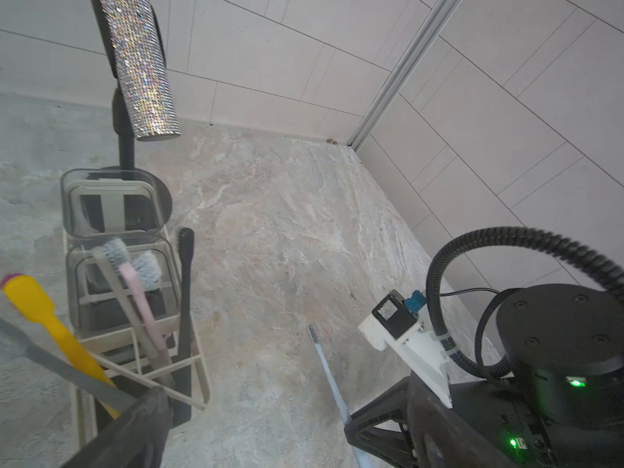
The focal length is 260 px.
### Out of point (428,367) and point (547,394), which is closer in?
point (547,394)

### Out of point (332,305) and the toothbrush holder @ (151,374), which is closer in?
the toothbrush holder @ (151,374)

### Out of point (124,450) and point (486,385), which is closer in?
point (124,450)

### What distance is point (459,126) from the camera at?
63.8 cm

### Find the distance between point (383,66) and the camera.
68.3 cm

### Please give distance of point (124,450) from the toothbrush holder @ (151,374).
12.3 cm

